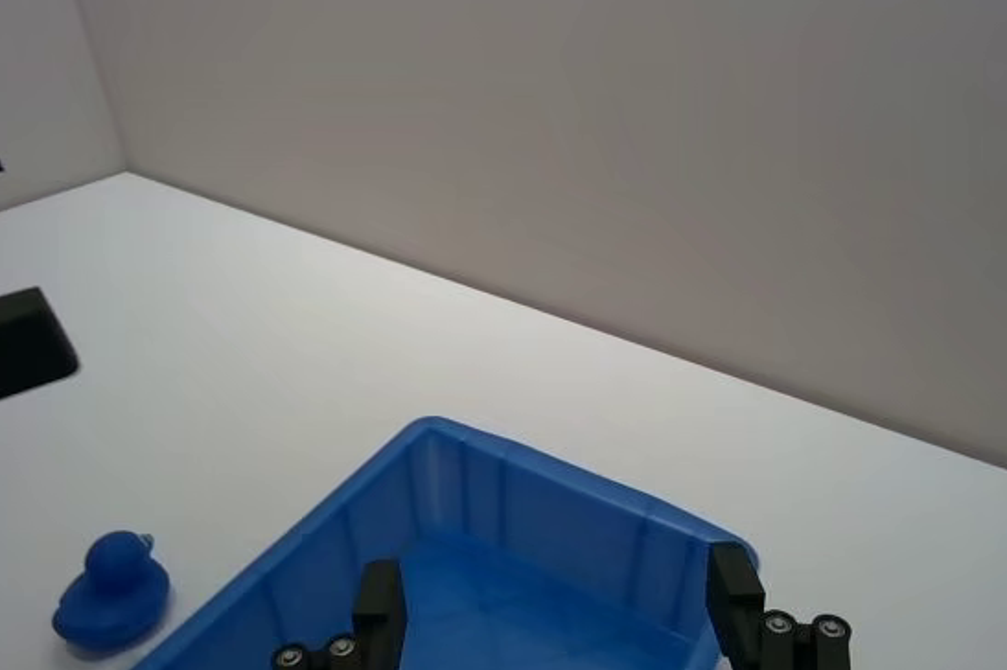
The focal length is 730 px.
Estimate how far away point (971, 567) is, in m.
0.389
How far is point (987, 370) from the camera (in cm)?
43.6
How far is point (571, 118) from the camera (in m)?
0.495
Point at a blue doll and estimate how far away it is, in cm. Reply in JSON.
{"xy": [111, 593], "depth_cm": 33.0}
